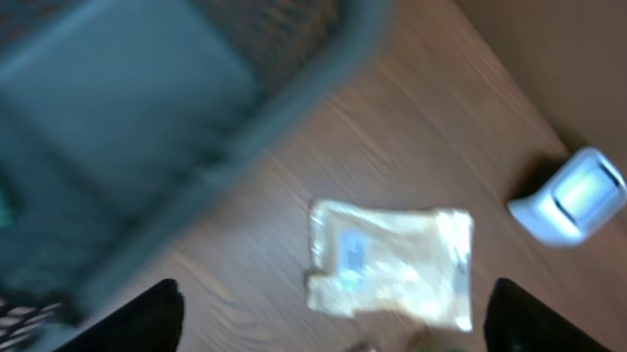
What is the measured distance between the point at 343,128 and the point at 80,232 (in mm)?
341

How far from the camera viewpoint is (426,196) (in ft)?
1.714

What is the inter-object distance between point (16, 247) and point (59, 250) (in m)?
0.040

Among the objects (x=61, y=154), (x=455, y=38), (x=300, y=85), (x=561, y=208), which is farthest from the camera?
(x=455, y=38)

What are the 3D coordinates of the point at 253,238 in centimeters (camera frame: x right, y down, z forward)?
(-7.8, 8.1, 45.9)

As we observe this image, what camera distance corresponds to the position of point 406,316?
19.77 inches

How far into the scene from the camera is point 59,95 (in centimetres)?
38.7

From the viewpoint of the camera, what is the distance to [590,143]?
55.6cm

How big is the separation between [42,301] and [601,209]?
71.1 cm

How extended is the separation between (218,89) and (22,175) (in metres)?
0.227

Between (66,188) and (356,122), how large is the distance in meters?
0.361

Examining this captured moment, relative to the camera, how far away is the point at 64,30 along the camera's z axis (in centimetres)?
39.2

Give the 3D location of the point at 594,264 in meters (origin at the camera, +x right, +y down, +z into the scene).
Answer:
(0.473, 0.148, 0.589)

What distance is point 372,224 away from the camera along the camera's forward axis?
48.3 cm

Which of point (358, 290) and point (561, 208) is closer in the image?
point (358, 290)

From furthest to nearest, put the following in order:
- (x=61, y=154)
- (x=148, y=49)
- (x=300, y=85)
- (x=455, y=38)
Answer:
(x=455, y=38), (x=148, y=49), (x=61, y=154), (x=300, y=85)

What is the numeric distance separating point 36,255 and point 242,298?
229 millimetres

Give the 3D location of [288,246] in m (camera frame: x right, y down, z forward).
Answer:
(-0.033, 0.093, 0.469)

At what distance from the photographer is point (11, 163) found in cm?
37.1

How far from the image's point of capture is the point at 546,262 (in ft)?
1.858

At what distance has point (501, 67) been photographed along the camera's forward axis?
1.876 ft

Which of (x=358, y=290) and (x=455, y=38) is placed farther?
(x=455, y=38)

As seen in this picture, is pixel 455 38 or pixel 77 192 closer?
pixel 77 192
